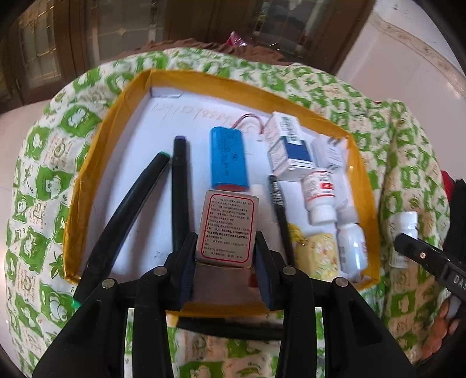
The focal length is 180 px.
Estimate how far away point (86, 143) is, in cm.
13.1
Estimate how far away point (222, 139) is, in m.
0.173
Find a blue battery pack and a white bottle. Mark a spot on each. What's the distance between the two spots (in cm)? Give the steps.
Blue battery pack: at (229, 172), depth ≈ 16.0 cm
White bottle: at (350, 235), depth ≈ 16.5 cm
Difference in the image plane ≈ 15.6 cm
Depth difference = 16.5 − 16.0 = 0.5 cm
Total distance = √(difference in the image plane² + depth difference²) = √(15.6² + 0.5²) = 15.6 cm
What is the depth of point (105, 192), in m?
0.133
